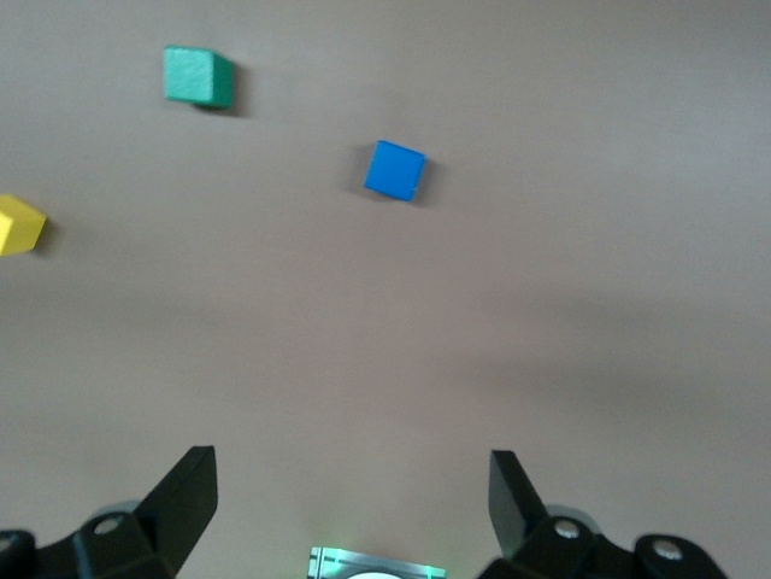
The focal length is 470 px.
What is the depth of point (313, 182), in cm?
52.6
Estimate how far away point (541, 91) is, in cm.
48.5
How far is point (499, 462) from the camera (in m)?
0.14
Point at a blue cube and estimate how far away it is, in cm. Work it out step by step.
Position in the image: (398, 165)
Edge pixels: (371, 163), (418, 178)
Size in pixels = sqrt((418 - 371)**2 + (178 - 163)**2) = 49 px
True size ~ 5.0 cm
Distance = focal length * true size / size in pixels = 470 * 5.0 / 49 = 48.0 cm
